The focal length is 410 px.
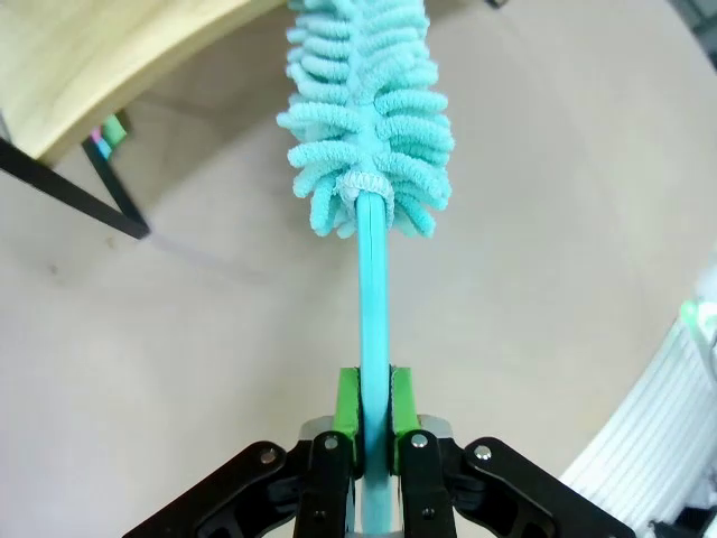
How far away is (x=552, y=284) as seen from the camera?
1.091 ft

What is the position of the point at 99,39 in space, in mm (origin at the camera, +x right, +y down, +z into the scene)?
(-111, -99, 123)

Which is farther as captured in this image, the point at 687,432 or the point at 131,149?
the point at 687,432

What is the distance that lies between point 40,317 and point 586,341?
1.558 feet

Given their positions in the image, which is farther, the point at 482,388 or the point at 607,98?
the point at 607,98

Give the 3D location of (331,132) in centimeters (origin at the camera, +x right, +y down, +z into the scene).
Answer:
(-1.1, -4.9, 13.4)

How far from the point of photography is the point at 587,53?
0.37m

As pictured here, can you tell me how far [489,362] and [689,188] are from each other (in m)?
0.36

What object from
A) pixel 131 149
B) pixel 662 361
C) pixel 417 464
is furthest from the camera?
pixel 662 361

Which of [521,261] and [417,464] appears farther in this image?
[521,261]

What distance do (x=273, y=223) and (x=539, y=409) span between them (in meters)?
0.27

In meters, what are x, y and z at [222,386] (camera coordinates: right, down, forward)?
(-0.103, 0.080, 0.278)

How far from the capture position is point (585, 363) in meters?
0.34

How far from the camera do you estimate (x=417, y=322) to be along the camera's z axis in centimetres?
30.8

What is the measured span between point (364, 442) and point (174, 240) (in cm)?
22.3

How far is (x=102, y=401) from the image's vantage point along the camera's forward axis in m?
0.26

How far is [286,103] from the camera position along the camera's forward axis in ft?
0.99

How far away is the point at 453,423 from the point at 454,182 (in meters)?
0.20

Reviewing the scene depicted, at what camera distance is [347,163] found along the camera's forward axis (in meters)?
0.13

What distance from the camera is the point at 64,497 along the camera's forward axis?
0.24m

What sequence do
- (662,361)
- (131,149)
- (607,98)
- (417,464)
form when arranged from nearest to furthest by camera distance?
(417,464), (131,149), (607,98), (662,361)

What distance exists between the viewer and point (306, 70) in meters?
0.14

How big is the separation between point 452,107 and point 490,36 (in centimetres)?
10.4
